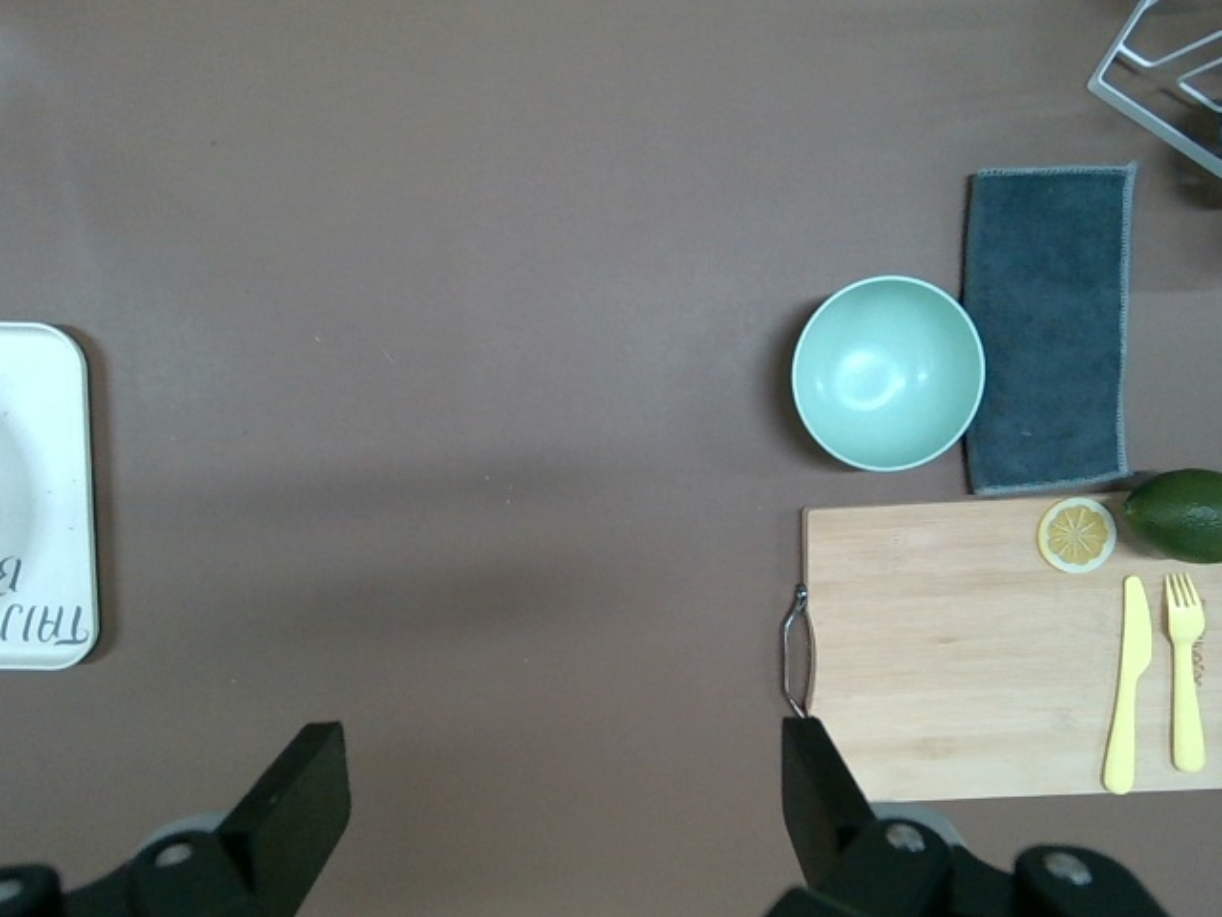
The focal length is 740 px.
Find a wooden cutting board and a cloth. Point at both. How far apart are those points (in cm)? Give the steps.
Wooden cutting board: at (969, 658), depth: about 56.5 cm
Cloth: at (1045, 253), depth: about 54.4 cm
Offset across the image: about 31.0 cm
Depth offset = 56.5 - 54.4 = 2.1 cm
Straight-line distance = sqrt(offset across the image^2 + depth offset^2) = sqrt(31.0^2 + 2.1^2) = 31.1 cm
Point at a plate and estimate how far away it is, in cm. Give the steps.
Pixel: (48, 568)
Opposite edges: (49, 327), (49, 667)
Size in the image = 667 - 327 = 340 px
Actual size: about 26.3 cm
Distance from the camera = focal length * actual size / size in the image = 740 * 26.3 / 340 = 57.2 cm
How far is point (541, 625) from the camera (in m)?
0.574
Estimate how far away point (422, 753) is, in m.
0.584
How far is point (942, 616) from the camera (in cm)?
56.2
